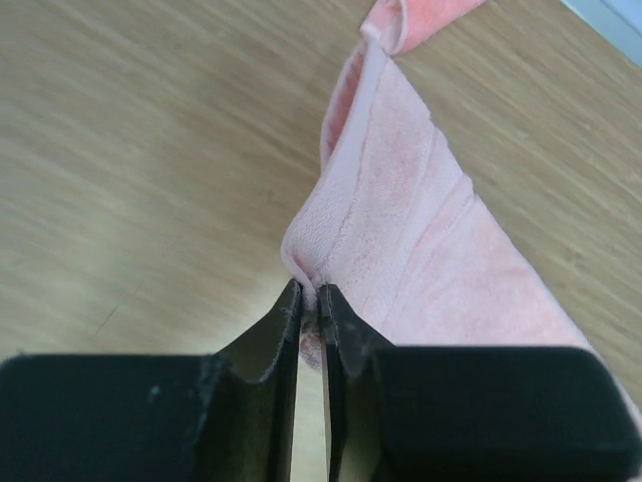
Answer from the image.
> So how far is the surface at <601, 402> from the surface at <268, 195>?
roughly 26 cm
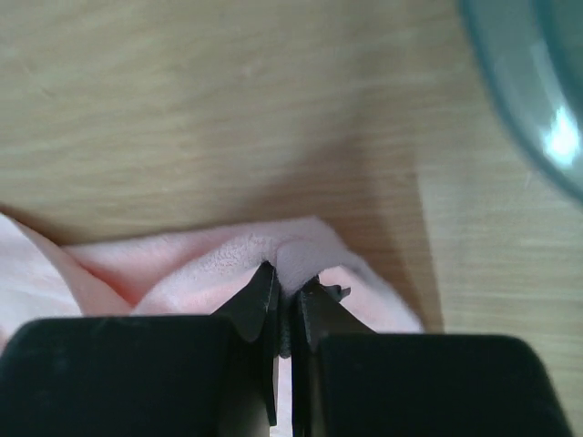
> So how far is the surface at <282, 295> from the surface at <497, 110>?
roughly 13 cm
